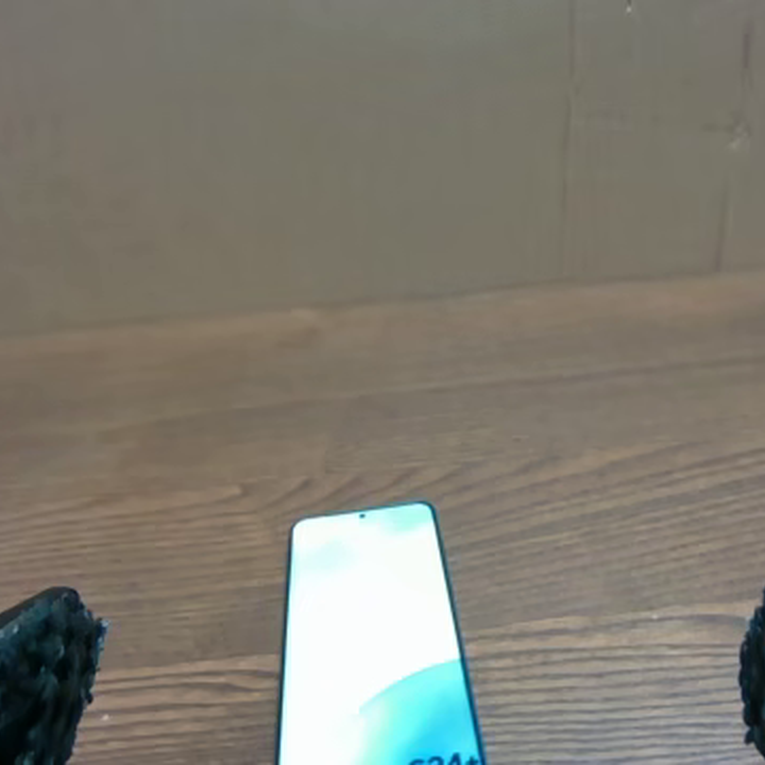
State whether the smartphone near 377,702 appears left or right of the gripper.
Left.
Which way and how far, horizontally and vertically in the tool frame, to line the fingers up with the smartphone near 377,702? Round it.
Left 2cm; down 16cm.
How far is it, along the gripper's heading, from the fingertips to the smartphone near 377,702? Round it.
11cm.
